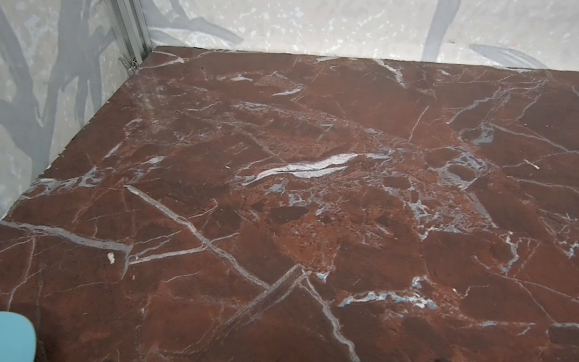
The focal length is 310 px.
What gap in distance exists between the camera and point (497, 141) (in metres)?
0.285

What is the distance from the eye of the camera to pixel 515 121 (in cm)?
30.5

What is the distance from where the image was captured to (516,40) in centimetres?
39.5

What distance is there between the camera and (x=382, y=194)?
24.1 centimetres

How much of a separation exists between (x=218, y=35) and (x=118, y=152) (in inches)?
9.28

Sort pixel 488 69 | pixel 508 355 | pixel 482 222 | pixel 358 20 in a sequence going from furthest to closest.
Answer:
pixel 358 20 > pixel 488 69 > pixel 482 222 > pixel 508 355

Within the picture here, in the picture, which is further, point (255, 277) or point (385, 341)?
point (255, 277)

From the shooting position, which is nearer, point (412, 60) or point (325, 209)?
point (325, 209)

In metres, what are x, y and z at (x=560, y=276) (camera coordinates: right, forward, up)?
(0.164, 0.197, -0.055)

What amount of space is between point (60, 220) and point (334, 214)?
20.0 cm

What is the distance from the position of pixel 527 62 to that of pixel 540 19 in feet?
0.148

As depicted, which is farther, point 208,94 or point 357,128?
point 208,94

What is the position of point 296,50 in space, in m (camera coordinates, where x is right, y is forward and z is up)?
(0.008, 0.436, 0.163)

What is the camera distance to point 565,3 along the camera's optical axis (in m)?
0.368

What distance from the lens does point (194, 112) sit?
312mm

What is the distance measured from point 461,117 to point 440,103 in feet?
0.081

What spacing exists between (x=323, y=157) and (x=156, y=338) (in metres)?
0.176

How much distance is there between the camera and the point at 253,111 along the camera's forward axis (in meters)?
0.314

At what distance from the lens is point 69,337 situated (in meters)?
0.165

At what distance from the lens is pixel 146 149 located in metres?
0.273

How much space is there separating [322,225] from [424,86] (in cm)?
21.0

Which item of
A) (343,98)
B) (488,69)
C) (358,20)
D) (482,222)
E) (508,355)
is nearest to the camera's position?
(508,355)

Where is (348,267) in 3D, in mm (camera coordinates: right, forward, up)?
(37, 199, -52)
